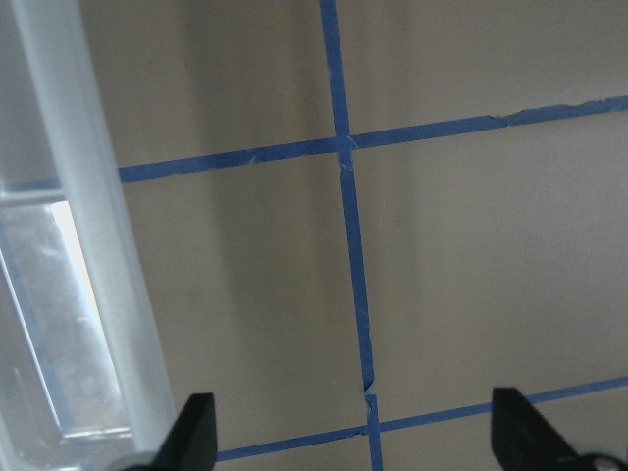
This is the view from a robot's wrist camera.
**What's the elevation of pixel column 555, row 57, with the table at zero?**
0.0 centimetres

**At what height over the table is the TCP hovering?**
17.7 centimetres

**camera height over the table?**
31.0 centimetres

